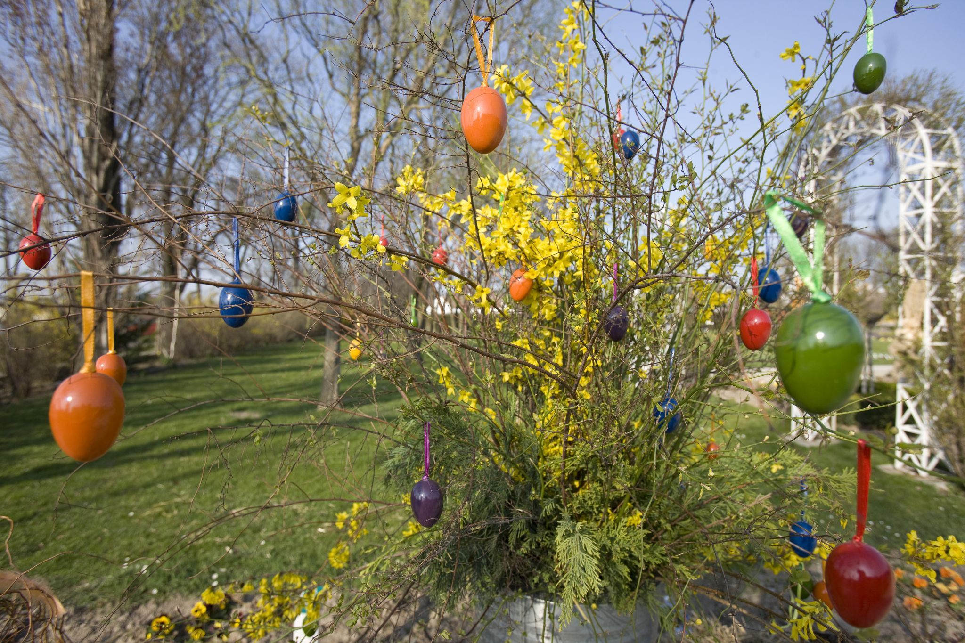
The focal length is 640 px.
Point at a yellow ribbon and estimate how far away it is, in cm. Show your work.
Position in the image: (87, 319)
Opposite edges: (86, 270), (89, 372)
Size in pixels = sqrt((89 - 86)^2 + (372 - 270)^2) = 102 px
Physical size ≈ 5.9 cm
Distance = focal length * physical size / size in pixels = 640 * 5.9 / 102 = 37.0 cm
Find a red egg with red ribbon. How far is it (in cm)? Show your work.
Position in the image: (861, 565)
Opposite edges: (859, 627), (861, 440)
Size in pixels = sqrt((861 - 859)^2 + (627 - 440)^2) = 187 px
Physical size ≈ 12.7 cm
Distance = focal length * physical size / size in pixels = 640 * 12.7 / 187 = 43.5 cm
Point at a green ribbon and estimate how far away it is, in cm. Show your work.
Position in the image: (795, 245)
Opposite edges: (772, 190), (827, 301)
Size in pixels = sqrt((827 - 772)^2 + (301 - 190)^2) = 124 px
Physical size ≈ 6.8 cm
Distance = focal length * physical size / size in pixels = 640 * 6.8 / 124 = 35.1 cm
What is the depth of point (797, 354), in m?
0.372
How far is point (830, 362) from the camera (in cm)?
36.0
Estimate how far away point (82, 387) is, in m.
0.402
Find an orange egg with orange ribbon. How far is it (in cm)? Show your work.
Position in the image: (86, 396)
Opposite edges: (86, 460), (90, 273)
Size in pixels = sqrt((90 - 86)^2 + (460 - 273)^2) = 187 px
Physical size ≈ 11.8 cm
Distance = focal length * physical size / size in pixels = 640 * 11.8 / 187 = 40.4 cm
